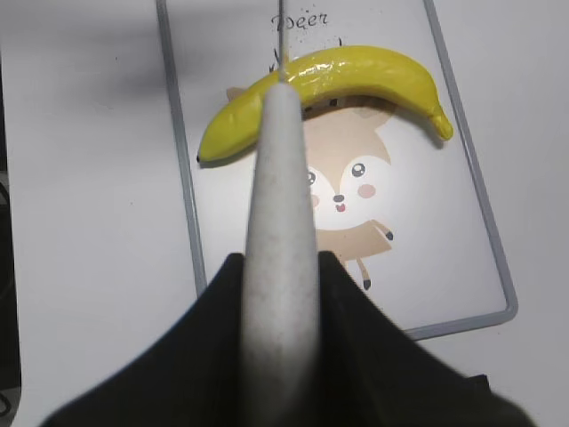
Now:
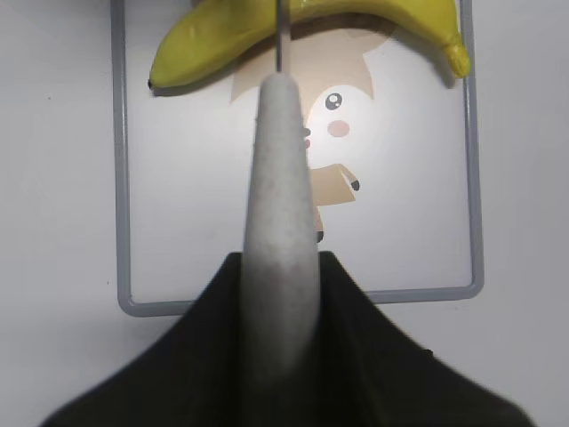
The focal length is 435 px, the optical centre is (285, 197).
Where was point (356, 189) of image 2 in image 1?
[391, 238]
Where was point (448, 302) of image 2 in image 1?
[490, 327]
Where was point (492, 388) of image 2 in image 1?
[546, 402]
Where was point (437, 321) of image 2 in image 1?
[484, 346]
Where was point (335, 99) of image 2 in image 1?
[359, 168]
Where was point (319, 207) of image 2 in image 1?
[362, 259]
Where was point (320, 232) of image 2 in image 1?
[367, 280]
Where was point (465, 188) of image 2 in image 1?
[483, 225]
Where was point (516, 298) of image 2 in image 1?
[550, 315]
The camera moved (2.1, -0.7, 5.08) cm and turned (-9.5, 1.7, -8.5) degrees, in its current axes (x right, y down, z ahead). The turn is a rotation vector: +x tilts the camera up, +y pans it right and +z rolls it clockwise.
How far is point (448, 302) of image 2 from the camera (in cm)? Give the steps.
In image 1: (490, 327)
Lens distortion: small
Without the rotation = (490, 327) rotated by (9.5, -1.7, 8.5) degrees = (452, 277)
Shift in y = 277 - 302 = -25 px
Pixels from centre = 277 - 197 = 80 px
Depth = (focal length * move down - pixels from centre * move ahead) / shift = (435 * (-0.7) - 80 * 5.08) / (-25) = (-304.5 - 406.4) / (-25) = -710.9 / (-25) = 28.4 cm
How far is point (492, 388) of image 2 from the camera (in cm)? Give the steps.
In image 1: (546, 402)
Lens distortion: small
Without the rotation = (546, 402) rotated by (9.5, -1.7, 8.5) degrees = (487, 349)
Shift in y = 349 - 388 = -39 px
Pixels from centre = 349 - 197 = 152 px
Depth = (focal length * move down - pixels from centre * move ahead) / shift = (435 * (-0.7) - 152 * 5.08) / (-39) = (-304.5 - 772.16) / (-39) = -1076.66 / (-39) = 27.6 cm
